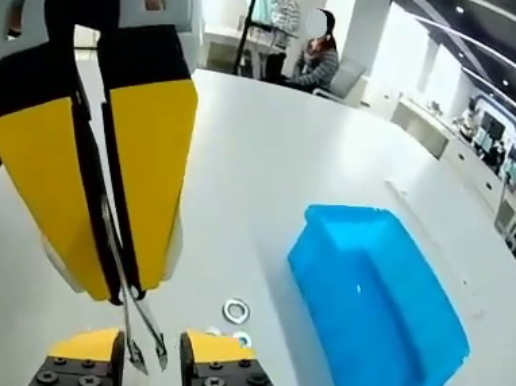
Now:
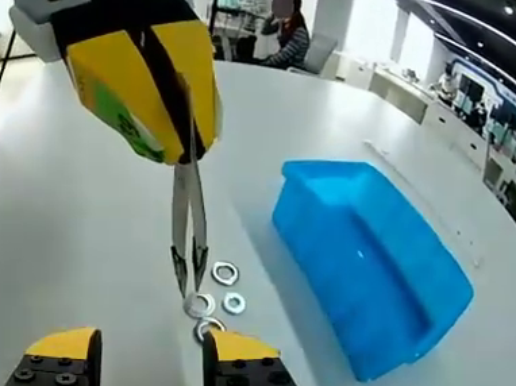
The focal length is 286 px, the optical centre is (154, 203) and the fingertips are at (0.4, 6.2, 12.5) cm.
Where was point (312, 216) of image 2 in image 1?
[327, 261]
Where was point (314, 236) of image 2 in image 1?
[326, 281]
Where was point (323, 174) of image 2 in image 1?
[343, 219]
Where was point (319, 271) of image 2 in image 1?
[327, 318]
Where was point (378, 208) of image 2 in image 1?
[391, 255]
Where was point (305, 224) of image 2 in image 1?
[320, 268]
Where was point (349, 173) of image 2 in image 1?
[368, 219]
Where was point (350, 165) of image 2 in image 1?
[370, 211]
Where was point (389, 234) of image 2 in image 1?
[398, 282]
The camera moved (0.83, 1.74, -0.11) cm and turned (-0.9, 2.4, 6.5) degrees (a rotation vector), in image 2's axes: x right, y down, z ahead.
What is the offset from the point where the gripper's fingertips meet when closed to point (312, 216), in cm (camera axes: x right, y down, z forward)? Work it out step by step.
Same point in image 1: (327, 261)
Lens distortion: too large to triangulate
Estimated depth ≈ 17.1 cm
Right of the camera ≈ 10.6 cm
Down from the camera ≈ 0.9 cm
From the fingertips = (right, down, depth) − fingertips = (10.6, 0.9, 17.1) − (0.4, 6.2, 12.5) = (10.2, -5.3, 4.6) cm
Between the fingers? no
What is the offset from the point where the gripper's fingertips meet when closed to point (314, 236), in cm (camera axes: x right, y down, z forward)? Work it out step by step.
Same point in image 1: (326, 281)
Lens distortion: too large to triangulate
Estimated depth ≈ 17.1 cm
Right of the camera ≈ 10.8 cm
Down from the camera ≈ 2.3 cm
From the fingertips = (right, down, depth) − fingertips = (10.8, 2.3, 17.1) − (0.4, 6.2, 12.5) = (10.4, -3.9, 4.6) cm
Between the fingers? no
